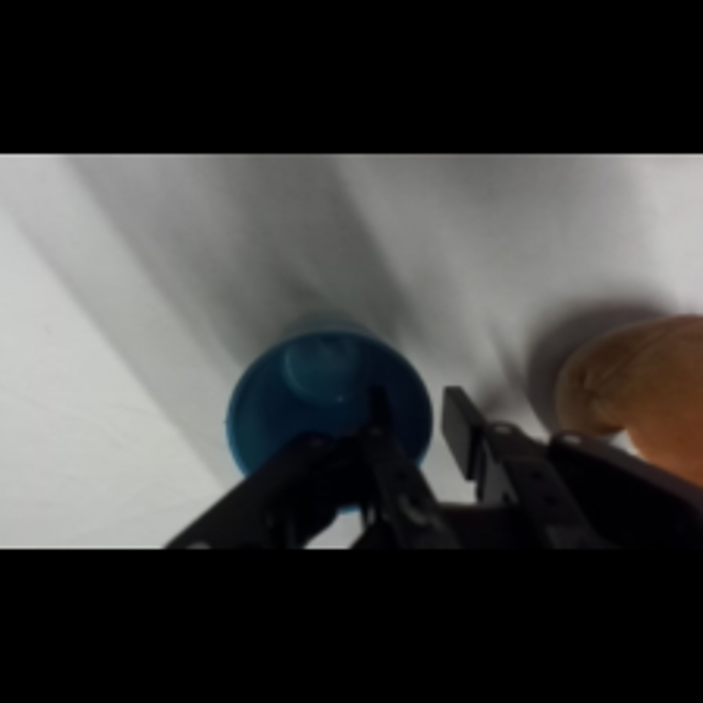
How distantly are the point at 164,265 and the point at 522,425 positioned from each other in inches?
9.04

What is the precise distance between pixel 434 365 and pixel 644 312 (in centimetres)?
12.5

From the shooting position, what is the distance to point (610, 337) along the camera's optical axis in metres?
0.192

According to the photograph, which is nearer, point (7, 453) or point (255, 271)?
point (255, 271)

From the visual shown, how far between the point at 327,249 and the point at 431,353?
83mm

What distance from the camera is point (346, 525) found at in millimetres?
256

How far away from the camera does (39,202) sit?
188 mm

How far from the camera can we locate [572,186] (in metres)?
0.197

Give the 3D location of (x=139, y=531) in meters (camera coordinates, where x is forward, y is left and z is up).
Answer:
(0.253, 0.142, -0.118)

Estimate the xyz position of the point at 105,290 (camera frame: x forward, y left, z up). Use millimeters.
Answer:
(203, 132, 35)

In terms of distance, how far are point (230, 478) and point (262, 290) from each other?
124mm

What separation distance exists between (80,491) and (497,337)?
10.84 inches

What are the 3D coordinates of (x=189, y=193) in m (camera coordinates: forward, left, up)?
(0.190, 0.081, 0.082)

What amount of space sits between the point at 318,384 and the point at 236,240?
87mm

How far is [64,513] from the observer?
245 mm

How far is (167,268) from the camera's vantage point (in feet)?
0.658

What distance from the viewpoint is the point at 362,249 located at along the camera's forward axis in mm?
202

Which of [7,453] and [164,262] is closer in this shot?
[164,262]

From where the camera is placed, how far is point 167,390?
0.222 meters

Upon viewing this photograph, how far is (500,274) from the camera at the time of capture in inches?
8.24
